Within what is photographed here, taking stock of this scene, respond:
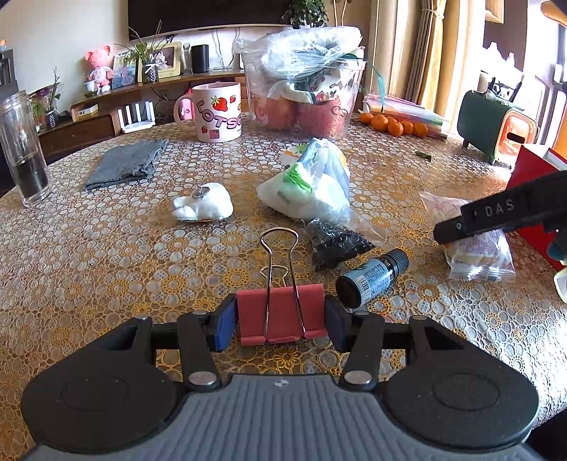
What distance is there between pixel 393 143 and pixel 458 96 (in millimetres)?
1450

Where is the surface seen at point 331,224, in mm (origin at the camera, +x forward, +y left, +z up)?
(213, -42, 10)

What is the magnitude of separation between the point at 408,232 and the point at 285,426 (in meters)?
0.241

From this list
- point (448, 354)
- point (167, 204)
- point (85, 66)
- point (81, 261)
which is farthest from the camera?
point (85, 66)

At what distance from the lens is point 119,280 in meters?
0.188

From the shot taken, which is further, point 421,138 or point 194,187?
point 421,138

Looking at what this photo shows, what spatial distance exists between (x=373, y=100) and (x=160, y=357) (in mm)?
650

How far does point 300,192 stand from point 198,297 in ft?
0.399

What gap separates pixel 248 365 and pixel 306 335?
45 mm

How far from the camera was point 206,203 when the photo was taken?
23.4cm

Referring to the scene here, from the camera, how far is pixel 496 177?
0.394m

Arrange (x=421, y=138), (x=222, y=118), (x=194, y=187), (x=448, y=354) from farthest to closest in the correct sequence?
(x=421, y=138) → (x=222, y=118) → (x=194, y=187) → (x=448, y=354)

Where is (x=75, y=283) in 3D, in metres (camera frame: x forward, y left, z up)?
(0.180, 0.181, -0.041)

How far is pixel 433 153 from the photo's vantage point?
1.455ft

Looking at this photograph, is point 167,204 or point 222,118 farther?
point 222,118

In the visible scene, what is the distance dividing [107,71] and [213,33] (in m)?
0.837

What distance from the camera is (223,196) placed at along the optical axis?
246mm

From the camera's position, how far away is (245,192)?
293 mm

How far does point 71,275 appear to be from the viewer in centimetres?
18.6

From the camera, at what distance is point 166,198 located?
282mm

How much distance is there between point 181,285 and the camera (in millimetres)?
189

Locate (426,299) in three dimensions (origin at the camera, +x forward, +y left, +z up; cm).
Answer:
(18.1, -11.4, -5.0)
